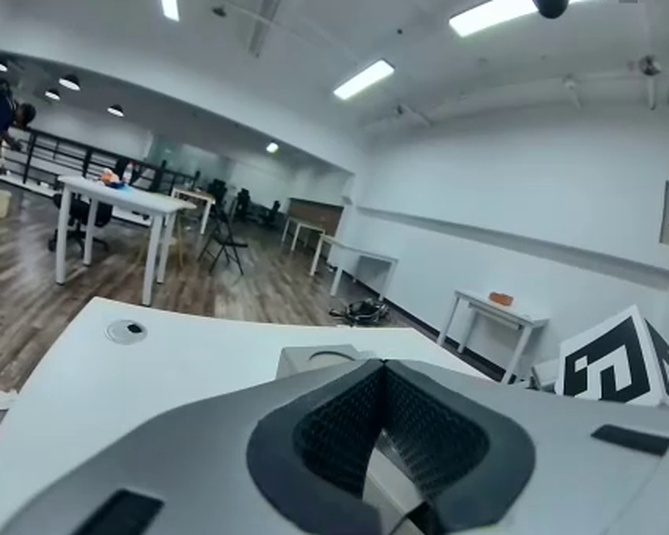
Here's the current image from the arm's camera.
Prompt: If you measured straight from point <421, 112> to point <454, 334> with a ruler, what would you get?
Response: 3.13 m.

Prompt: I want to know how far point <588, 262> is from point <252, 104>.
Response: 4.93 m.

Prompt: Where along the depth axis is point <421, 112>, counting from the camera?
Response: 2.89 m.

Prompt: Is point <324, 113> set back farther from the camera than point <588, 262>?
Response: Yes.

Prompt: I'd like the distance from the camera to point <259, 50>.
Response: 2.98 m.

Prompt: At what distance from the camera does point <454, 334> appear?
Response: 2.52 m.

Prompt: How far from the camera would you say point <252, 104> is?
Response: 3.40 m.

